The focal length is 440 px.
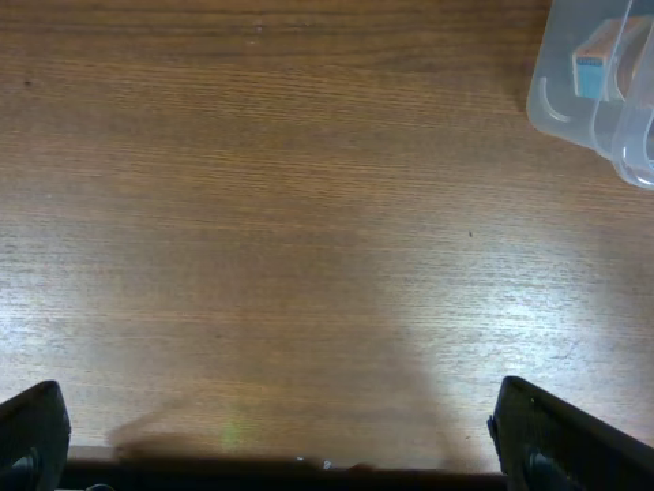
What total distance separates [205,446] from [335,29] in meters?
0.314

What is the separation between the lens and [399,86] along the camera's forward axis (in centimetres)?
25.6

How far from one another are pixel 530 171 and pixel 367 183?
0.329ft

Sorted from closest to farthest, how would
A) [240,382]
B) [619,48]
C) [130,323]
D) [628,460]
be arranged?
[628,460], [619,48], [130,323], [240,382]

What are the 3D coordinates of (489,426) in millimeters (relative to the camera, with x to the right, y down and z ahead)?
(127, 142, 359)

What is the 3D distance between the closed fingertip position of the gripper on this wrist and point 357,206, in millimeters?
197

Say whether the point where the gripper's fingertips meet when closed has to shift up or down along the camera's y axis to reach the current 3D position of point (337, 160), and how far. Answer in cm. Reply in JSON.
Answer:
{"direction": "up", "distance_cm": 8.5}

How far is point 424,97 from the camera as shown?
0.850 ft

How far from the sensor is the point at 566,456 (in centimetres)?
7.6

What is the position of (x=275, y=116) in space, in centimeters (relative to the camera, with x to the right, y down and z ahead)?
(-3.0, -7.5, 25.5)

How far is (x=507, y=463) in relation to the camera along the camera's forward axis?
9.4 centimetres

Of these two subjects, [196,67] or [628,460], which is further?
[196,67]

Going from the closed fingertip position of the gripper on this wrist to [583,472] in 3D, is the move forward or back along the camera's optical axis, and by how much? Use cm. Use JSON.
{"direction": "back", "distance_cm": 2.3}

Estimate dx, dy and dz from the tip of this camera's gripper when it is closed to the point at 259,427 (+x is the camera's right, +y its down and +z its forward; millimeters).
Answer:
(-43, 108, 247)

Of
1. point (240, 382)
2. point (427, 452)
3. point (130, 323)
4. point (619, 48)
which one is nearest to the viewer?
point (619, 48)

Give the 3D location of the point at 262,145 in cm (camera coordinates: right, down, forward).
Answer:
(-3.9, -5.9, 26.0)

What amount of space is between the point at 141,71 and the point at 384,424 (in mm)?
302

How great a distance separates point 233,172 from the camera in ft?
0.868

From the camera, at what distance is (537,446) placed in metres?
0.083

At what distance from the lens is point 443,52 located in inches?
9.88

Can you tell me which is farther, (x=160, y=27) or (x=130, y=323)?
(x=130, y=323)

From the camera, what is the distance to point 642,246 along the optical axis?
0.309m

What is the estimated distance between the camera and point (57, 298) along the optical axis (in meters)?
0.285

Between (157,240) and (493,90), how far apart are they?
0.222 m

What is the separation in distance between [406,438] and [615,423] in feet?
0.541

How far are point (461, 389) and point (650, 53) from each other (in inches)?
9.79

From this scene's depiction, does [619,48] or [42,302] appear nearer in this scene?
[619,48]
